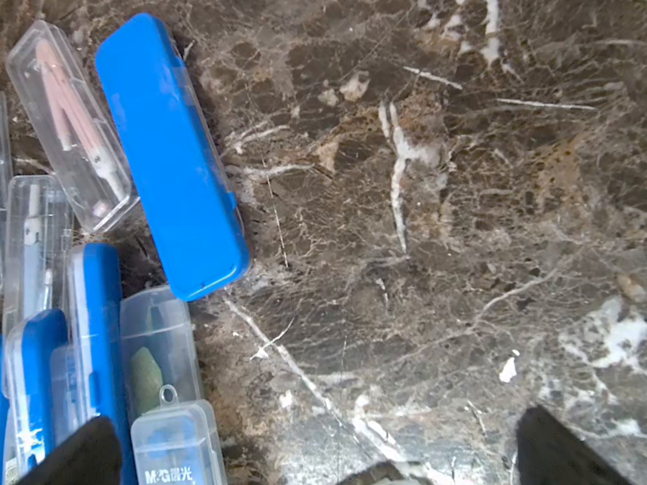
Image-space vertical direction needed to move the case at <76, 134> onto the marble: up or down?
(A) down
(B) up
-> B
The case at <76, 134> is the destination. Which way should the marble be pushed: left or right?
(A) left
(B) right
-> A
